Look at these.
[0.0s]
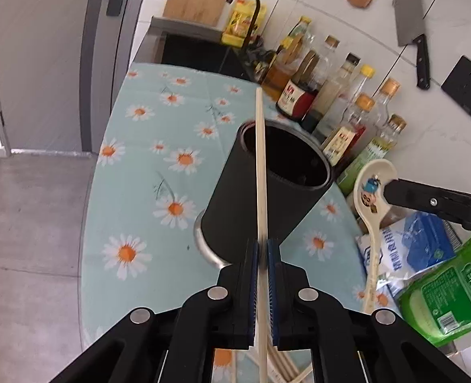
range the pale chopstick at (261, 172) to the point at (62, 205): 1433 millimetres
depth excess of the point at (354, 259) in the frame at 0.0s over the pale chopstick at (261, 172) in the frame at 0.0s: 250 millimetres
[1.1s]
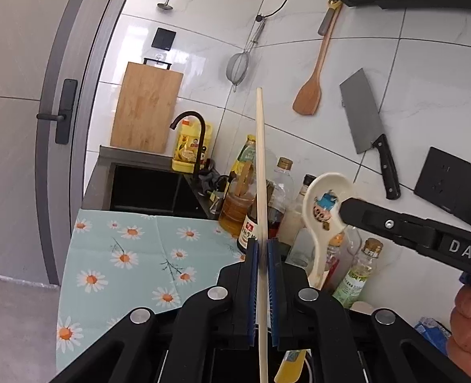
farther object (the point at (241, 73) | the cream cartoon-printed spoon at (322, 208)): the point at (241, 73)
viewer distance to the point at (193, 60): 971 millimetres
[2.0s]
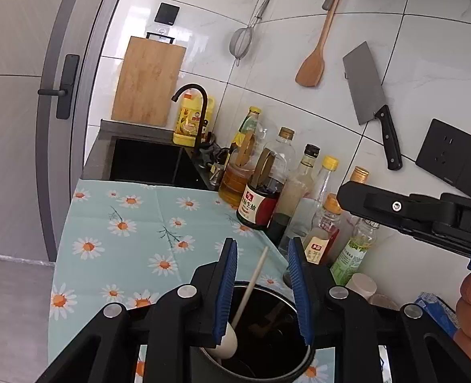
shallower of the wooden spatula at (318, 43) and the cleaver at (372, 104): the cleaver
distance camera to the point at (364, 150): 447 millimetres
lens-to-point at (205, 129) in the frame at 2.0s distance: 1092 millimetres
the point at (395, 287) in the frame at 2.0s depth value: 360 millimetres
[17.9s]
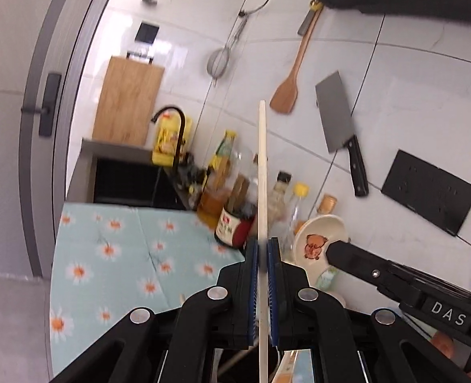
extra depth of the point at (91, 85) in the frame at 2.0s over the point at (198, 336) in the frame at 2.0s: 797 millimetres
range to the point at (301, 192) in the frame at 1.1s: 541 millimetres
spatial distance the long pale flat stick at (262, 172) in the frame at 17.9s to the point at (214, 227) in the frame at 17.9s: 621 millimetres
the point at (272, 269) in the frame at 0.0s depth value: 94 millimetres
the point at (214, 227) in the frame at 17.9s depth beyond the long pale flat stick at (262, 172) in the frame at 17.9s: 605 millimetres
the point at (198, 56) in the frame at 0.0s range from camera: 996 millimetres
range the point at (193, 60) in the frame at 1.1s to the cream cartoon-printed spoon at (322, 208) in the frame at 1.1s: 1025 millimetres
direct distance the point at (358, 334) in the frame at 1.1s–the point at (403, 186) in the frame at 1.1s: 412 millimetres
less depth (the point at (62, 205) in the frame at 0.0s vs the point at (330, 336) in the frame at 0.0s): the point at (330, 336) in the frame at 0.0s
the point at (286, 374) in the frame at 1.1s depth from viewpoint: 133 millimetres
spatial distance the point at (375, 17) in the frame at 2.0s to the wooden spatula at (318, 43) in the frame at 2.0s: 189 millimetres
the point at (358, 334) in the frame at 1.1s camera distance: 62 millimetres
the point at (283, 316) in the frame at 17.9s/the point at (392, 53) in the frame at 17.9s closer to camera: the point at (283, 316) in the frame at 17.9s
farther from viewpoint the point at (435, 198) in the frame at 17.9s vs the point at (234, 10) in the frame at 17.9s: the point at (234, 10) in the frame at 17.9s
